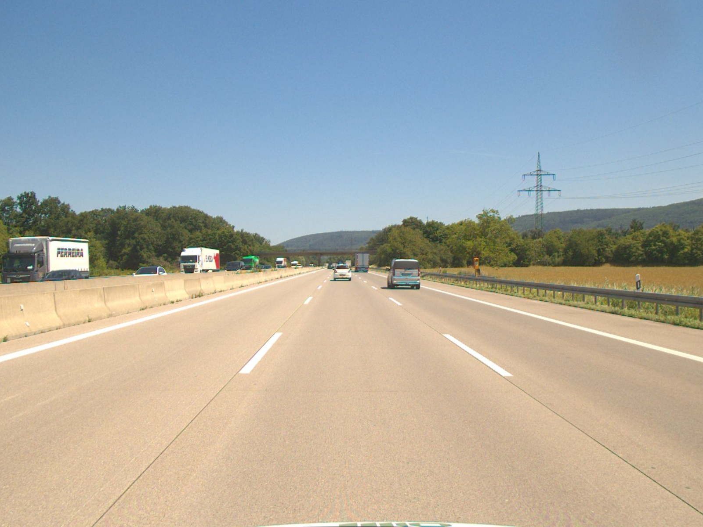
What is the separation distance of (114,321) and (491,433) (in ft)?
46.1

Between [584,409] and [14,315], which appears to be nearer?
[584,409]

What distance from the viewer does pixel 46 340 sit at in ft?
45.7

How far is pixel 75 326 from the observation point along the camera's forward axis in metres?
17.4

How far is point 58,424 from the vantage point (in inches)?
265

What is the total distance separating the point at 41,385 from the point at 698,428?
7.46m

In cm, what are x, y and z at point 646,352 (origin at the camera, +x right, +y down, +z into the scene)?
(528, 152, 1264)

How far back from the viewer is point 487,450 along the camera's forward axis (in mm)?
5850

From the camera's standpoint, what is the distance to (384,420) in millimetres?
6985

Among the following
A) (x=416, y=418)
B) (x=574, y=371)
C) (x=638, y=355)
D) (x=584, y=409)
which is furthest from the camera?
(x=638, y=355)

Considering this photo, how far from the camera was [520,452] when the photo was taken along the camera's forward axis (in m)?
5.77

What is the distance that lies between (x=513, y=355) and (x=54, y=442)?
8.01 metres

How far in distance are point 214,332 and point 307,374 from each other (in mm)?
6351

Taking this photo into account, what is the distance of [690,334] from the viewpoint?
16103mm

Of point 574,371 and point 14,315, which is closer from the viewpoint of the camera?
point 574,371

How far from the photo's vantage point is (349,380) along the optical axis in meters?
9.40

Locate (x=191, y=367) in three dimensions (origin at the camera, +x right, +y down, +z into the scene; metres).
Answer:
(-2.34, 1.45, 10.38)

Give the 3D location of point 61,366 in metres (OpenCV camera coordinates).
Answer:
(-4.24, 1.44, 10.42)

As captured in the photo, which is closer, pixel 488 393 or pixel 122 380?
pixel 488 393

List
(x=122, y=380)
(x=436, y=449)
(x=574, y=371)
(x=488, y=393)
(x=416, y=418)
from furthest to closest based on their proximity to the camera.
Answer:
(x=574, y=371) → (x=122, y=380) → (x=488, y=393) → (x=416, y=418) → (x=436, y=449)

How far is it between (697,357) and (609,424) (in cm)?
615

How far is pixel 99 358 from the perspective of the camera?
11.5 meters

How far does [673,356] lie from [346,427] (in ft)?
25.7
